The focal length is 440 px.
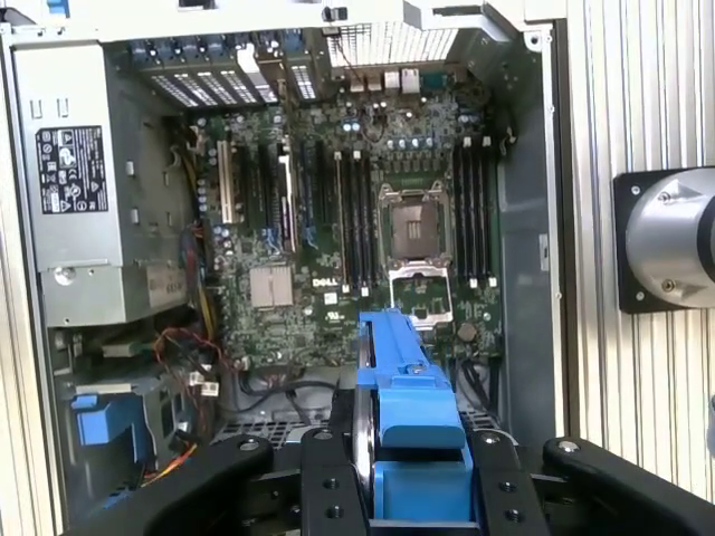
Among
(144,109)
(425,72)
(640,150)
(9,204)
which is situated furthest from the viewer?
(640,150)

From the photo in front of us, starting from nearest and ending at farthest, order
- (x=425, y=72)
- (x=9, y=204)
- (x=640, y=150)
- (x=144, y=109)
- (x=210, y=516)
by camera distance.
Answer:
(x=210, y=516)
(x=9, y=204)
(x=144, y=109)
(x=425, y=72)
(x=640, y=150)

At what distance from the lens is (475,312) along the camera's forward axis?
1.578 ft

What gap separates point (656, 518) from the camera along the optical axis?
8.1 centimetres

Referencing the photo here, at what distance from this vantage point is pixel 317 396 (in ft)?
1.618

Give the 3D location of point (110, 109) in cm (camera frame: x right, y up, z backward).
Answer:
(-18.8, 12.1, -32.6)

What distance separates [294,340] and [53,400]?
0.223 meters

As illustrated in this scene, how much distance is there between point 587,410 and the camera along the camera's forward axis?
1.663ft

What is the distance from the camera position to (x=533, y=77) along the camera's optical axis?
13.48 inches

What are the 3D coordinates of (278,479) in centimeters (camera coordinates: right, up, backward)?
(-1.8, -4.5, -9.4)

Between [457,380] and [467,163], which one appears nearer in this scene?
[467,163]

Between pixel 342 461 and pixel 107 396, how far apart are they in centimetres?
33.9

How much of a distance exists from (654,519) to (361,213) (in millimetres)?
408

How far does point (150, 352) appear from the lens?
0.415m

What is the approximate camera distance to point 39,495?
343 mm

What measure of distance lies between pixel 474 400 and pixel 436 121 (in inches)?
12.44

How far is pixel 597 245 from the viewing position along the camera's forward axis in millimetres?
500

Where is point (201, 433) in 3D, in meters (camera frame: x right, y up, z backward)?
(-0.158, -0.163, -0.435)

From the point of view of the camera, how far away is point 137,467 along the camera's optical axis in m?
0.447

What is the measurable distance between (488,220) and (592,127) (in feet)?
0.540

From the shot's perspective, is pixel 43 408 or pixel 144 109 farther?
pixel 144 109

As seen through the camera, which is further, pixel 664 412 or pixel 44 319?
pixel 664 412

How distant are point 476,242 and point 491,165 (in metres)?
0.084
